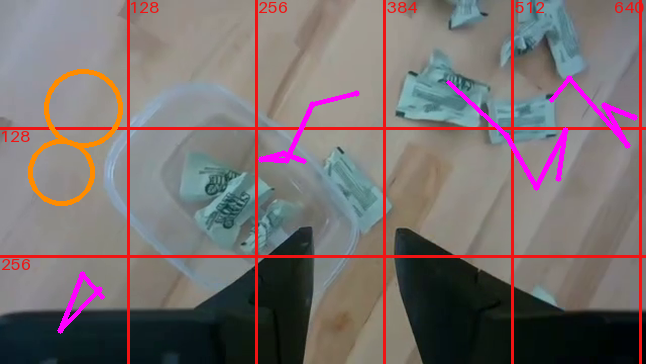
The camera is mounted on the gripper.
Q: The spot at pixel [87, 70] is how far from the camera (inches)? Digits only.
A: 8.5
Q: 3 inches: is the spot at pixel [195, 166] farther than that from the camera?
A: yep
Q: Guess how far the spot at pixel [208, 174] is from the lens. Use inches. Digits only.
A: 8.7
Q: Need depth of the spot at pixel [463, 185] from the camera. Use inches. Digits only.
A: 10.1
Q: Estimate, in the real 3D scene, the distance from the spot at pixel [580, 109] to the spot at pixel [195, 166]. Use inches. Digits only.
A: 12.0
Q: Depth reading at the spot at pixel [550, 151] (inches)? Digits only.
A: 10.4
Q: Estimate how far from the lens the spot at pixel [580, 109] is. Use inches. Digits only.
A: 10.5
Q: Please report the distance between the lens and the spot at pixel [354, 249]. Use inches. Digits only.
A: 9.7
